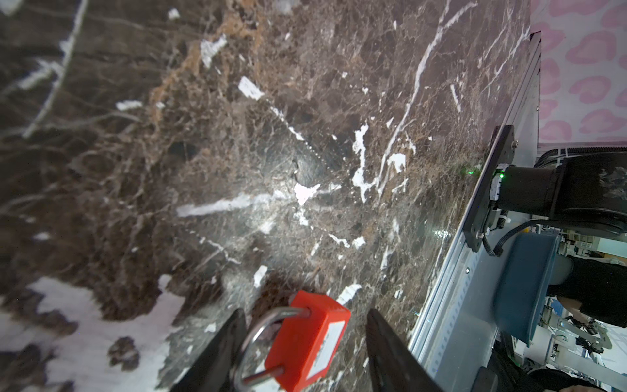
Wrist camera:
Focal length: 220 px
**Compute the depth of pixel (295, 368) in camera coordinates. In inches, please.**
about 4 inches

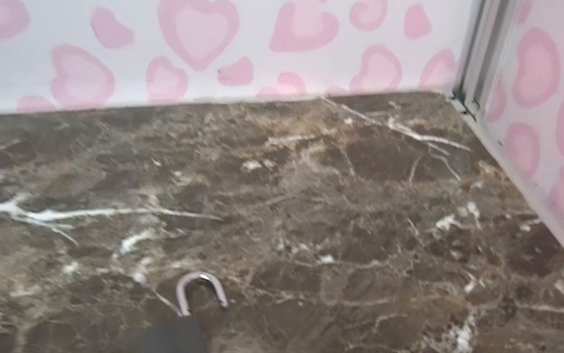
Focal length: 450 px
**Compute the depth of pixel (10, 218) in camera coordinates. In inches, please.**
about 13 inches

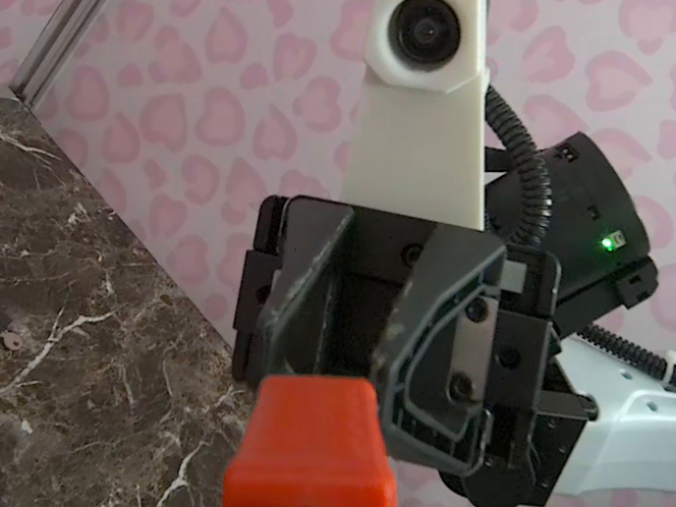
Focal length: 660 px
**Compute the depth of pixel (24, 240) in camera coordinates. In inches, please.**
about 26 inches

